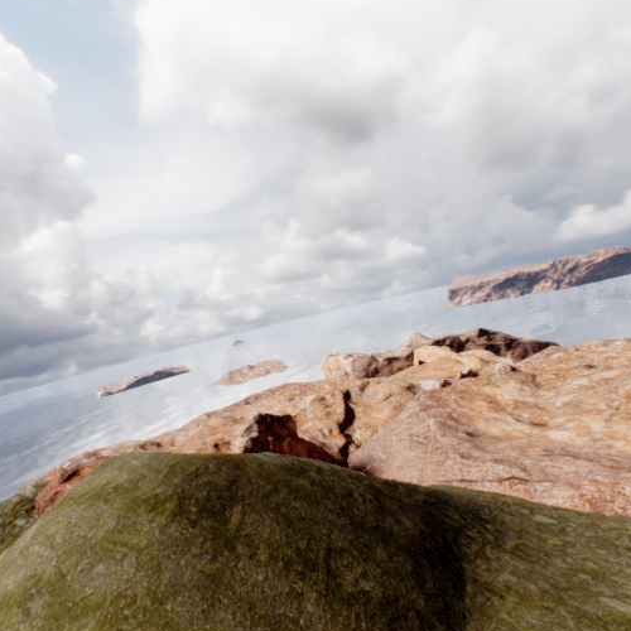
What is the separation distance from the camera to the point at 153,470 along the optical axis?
1315 centimetres

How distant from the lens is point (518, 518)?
19.6 metres

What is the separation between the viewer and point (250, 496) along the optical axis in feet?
40.9

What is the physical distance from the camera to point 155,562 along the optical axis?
9.72 metres

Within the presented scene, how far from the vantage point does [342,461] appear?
4132cm

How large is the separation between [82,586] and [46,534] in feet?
9.33

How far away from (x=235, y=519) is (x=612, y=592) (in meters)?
12.3

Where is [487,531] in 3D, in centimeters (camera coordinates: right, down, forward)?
(693, 890, 1588)

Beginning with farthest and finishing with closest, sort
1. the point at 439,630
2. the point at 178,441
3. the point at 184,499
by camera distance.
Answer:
1. the point at 178,441
2. the point at 184,499
3. the point at 439,630

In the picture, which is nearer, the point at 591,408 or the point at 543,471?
the point at 543,471

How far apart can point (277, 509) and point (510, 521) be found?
41.8 feet

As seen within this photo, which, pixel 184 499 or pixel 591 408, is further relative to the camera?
pixel 591 408

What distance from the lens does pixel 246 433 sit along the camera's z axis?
28621 millimetres

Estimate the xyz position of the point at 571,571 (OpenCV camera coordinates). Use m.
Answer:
(9.07, 9.24, 14.00)

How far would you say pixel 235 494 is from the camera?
12.4 m

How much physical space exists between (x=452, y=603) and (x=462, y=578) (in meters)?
1.57

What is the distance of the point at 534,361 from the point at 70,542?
66.0 meters

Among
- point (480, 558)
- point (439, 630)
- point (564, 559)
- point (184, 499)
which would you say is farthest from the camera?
point (564, 559)

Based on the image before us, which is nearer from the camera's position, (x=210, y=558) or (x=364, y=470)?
(x=210, y=558)

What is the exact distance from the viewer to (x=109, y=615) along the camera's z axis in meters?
8.62

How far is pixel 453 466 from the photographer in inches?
1209

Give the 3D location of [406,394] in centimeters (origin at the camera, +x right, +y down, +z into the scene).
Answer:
(1181, 1084, 5225)

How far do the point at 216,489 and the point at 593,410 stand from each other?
36.7 m
